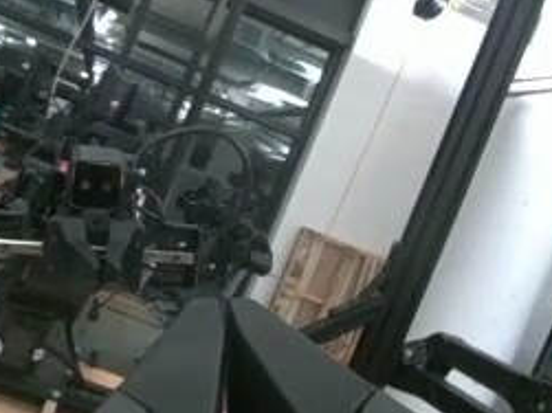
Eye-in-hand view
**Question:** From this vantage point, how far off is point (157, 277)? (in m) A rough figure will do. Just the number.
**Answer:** 0.60

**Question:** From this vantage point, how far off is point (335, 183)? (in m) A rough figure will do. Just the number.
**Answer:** 4.56

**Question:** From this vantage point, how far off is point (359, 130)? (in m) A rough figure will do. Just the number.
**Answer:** 4.55

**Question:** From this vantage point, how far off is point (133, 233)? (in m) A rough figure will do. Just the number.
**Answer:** 0.58

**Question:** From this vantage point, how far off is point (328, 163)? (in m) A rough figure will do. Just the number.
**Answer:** 4.54

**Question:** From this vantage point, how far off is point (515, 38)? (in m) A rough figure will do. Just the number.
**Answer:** 0.79

